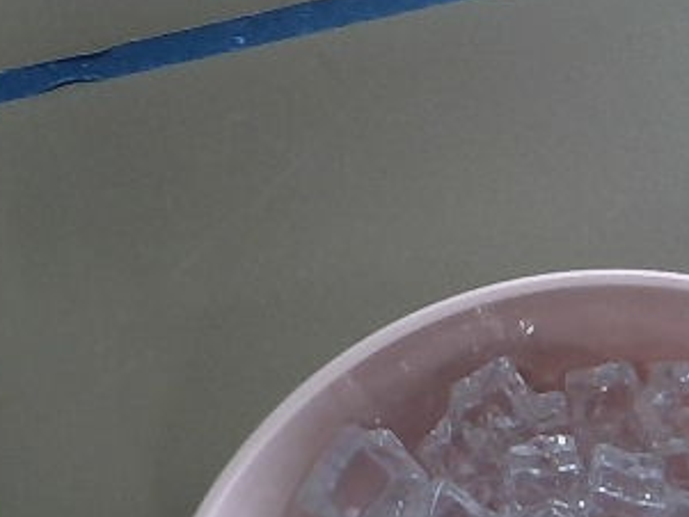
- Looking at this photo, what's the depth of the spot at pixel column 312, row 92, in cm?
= 32.9
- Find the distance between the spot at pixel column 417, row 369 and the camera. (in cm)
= 25.9
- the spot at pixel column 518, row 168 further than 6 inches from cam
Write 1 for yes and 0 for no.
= 1
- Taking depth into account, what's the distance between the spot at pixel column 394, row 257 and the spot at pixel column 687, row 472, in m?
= 0.105
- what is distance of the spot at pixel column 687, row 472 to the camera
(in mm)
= 277
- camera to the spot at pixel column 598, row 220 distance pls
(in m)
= 0.319
